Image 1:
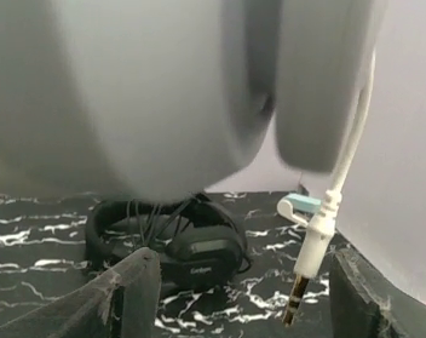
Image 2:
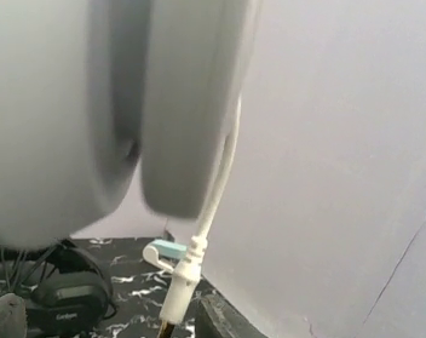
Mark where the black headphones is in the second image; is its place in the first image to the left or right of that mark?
Right

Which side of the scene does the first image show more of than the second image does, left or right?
Left

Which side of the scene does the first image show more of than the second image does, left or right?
Left

